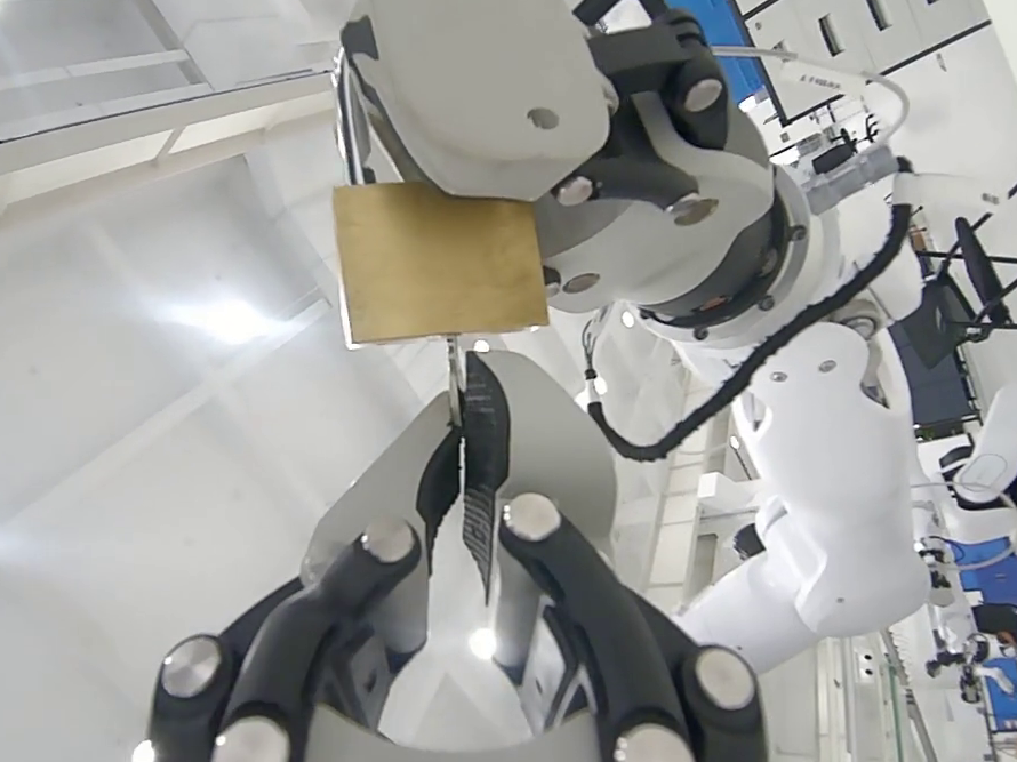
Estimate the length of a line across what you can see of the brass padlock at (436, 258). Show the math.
Real span ≈ 4.5 cm
Edges: (339, 266), (538, 251)
Apparent span = √((538 - 339)² + (266 - 251)²) = 200 px
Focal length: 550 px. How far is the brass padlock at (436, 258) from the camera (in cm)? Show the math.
Distance from the camera = focal length × real span / apparent span = 550 × 4.5 / 200 = 12.4 cm
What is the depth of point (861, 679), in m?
4.418
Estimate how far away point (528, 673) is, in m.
0.101
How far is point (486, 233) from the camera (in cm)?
12.1
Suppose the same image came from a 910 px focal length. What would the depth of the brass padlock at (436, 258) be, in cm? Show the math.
Distance from the camera = focal length × real span / apparent span = 910 × 4.5 / 200 = 20.5 cm
